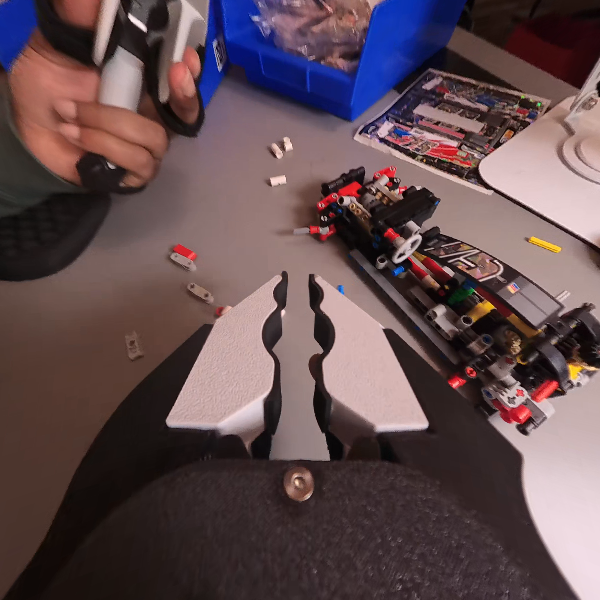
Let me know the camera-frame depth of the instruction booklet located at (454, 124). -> It's roughly 31.2 centimetres from the lens.
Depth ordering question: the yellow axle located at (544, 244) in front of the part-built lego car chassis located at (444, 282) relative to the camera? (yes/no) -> no
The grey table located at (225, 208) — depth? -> Around 26.8 centimetres.
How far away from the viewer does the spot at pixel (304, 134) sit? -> I'd say 31.9 centimetres.
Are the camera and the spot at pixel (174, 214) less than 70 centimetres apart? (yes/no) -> yes
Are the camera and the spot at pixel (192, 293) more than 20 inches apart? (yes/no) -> no
